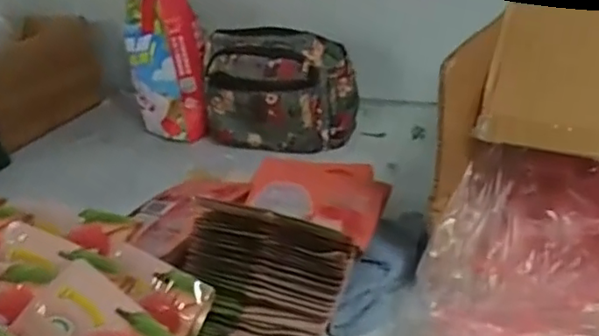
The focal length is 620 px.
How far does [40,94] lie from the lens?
124.9cm

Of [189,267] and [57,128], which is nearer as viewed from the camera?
[189,267]

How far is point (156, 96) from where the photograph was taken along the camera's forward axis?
1139 mm

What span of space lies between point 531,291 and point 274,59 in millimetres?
592

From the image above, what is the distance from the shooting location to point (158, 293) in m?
0.592

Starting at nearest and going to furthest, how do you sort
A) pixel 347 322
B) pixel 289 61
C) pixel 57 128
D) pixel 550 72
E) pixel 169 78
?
pixel 550 72 < pixel 347 322 < pixel 289 61 < pixel 169 78 < pixel 57 128

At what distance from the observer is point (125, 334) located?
0.530 m

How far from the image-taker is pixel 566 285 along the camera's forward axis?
57.4 cm

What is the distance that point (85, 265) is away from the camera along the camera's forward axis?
0.573 m

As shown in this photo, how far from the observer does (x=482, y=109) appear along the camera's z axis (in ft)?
1.965

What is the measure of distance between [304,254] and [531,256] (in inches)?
8.60

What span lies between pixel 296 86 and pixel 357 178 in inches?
10.03

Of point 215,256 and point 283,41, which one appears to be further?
point 283,41

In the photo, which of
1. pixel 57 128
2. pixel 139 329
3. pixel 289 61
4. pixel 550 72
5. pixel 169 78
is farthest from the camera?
pixel 57 128

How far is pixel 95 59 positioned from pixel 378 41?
2.054 feet

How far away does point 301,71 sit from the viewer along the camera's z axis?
1001 mm

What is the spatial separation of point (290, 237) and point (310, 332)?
109mm

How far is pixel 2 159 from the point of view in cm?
118.8

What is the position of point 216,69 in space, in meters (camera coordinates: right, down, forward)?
(-0.141, -0.167, 1.051)

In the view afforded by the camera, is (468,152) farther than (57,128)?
No

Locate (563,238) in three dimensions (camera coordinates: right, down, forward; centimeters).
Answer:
(25.0, 6.7, 58.5)

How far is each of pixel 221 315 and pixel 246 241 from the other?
0.284 ft

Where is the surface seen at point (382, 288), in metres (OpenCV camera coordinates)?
(0.091, 0.133, 0.683)
